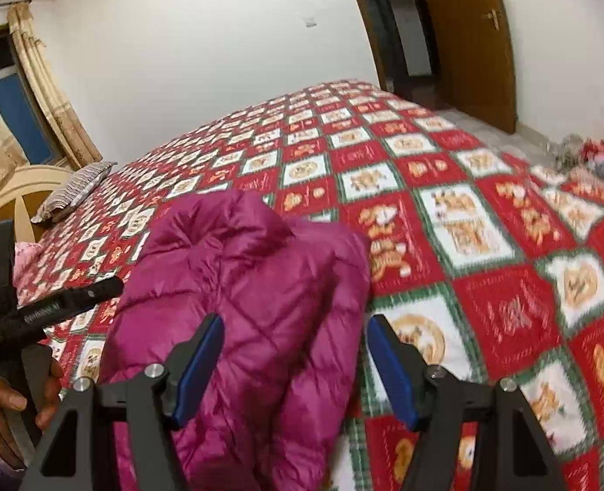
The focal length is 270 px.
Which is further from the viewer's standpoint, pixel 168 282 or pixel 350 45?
pixel 350 45

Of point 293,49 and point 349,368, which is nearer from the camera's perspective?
point 349,368

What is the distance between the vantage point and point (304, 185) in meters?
0.41

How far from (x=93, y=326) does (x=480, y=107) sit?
2683mm

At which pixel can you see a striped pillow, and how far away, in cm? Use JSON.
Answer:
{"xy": [78, 190], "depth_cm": 111.3}

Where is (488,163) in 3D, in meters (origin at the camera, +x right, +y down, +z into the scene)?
(0.285, -0.126, 0.323)

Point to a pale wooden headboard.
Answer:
(16, 196)

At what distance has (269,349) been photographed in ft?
0.50

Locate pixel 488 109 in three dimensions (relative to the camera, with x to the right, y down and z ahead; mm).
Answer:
(1567, -1135, 1615)

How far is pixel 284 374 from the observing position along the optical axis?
155mm

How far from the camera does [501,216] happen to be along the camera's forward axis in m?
0.24

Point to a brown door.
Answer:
[465,39]

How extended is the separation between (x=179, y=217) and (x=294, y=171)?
26.2 centimetres

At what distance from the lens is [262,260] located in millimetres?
199

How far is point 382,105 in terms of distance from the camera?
0.63 metres

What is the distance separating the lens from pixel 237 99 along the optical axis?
6.225 feet

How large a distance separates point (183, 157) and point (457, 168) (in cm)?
83.2

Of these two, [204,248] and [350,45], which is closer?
[204,248]

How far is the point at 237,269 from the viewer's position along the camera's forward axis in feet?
0.62

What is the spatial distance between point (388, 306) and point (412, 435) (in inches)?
4.34
